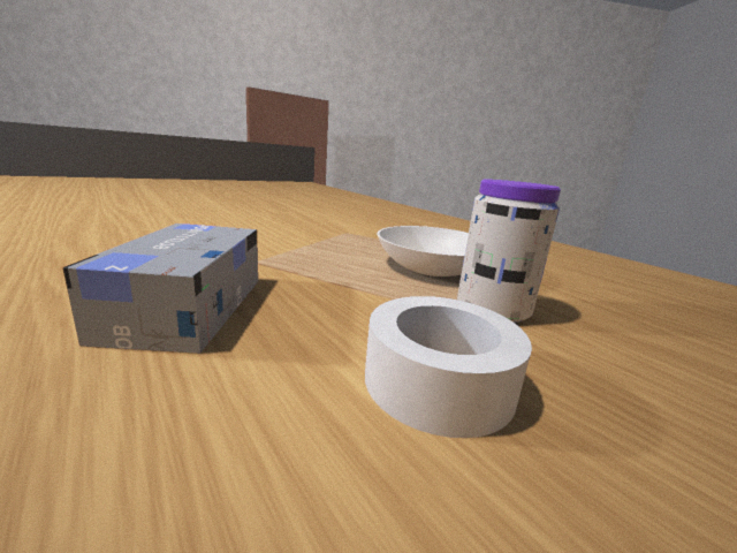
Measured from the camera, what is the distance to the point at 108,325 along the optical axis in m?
0.28

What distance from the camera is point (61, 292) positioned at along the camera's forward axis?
375mm

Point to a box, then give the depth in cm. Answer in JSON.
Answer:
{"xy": [162, 288], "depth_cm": 26.9}

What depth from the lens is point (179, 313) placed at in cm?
27.6

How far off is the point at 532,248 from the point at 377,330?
19.9 centimetres

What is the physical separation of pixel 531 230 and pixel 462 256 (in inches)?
4.64

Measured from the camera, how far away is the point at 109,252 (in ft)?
0.99

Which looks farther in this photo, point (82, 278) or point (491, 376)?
point (82, 278)

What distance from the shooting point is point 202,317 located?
0.939ft

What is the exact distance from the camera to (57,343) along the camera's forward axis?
285mm

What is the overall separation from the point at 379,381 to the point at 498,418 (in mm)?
79

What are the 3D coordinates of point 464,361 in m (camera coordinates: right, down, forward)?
(0.059, 0.052, 0.220)

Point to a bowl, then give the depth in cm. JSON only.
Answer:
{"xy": [428, 243], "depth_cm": 61.4}

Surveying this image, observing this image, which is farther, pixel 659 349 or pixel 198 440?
pixel 659 349

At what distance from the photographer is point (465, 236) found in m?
0.60

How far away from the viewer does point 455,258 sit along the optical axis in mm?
458

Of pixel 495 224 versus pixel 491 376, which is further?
pixel 495 224

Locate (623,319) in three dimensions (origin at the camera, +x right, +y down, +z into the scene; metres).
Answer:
(0.305, 0.052, 0.426)

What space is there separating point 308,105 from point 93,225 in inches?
73.56

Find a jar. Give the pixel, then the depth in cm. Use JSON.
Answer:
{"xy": [508, 247], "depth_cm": 35.4}
